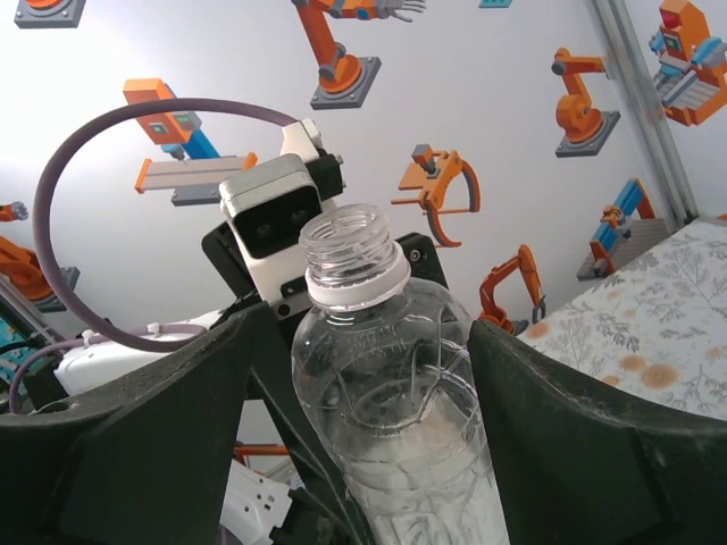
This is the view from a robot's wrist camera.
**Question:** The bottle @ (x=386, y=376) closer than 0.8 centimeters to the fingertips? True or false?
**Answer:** false

